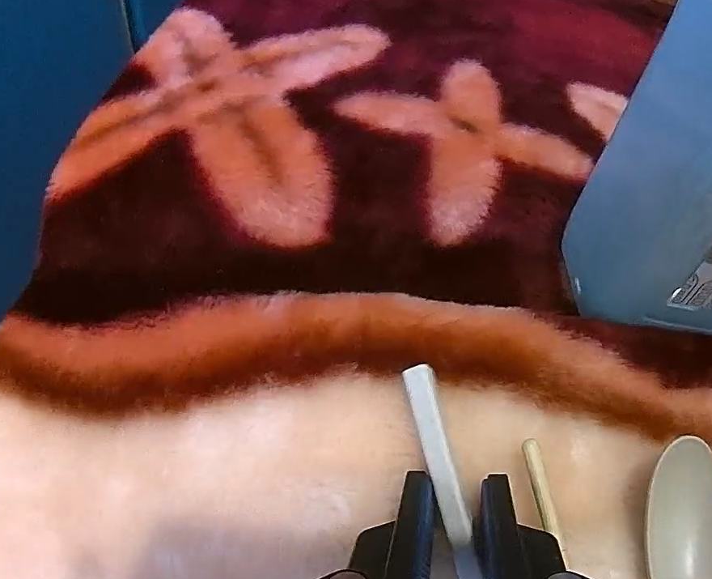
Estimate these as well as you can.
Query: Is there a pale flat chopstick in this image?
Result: Yep.
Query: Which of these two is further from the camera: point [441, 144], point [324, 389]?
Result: Point [441, 144].
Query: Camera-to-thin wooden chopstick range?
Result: Approx. 11 cm.
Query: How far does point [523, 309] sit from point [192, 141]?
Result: Approx. 14 cm.
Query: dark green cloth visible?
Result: Nope.
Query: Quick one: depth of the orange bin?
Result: I don't see an orange bin.
